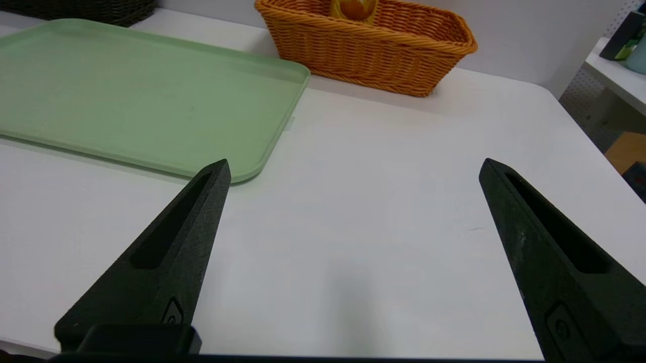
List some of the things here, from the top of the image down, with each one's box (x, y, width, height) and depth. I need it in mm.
orange wicker basket: [255, 0, 222, 97], 404 mm
green tray: [0, 19, 309, 164], 366 mm

